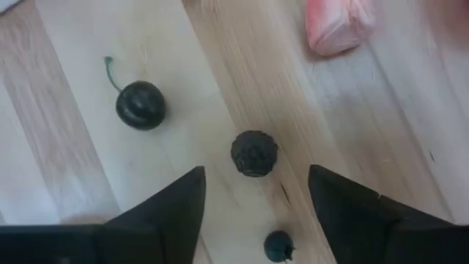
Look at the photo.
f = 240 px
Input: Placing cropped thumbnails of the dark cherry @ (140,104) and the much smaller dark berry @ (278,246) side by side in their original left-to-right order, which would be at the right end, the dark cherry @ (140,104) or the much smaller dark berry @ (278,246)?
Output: the much smaller dark berry
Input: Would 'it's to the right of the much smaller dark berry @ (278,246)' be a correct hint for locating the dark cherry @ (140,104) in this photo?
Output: no
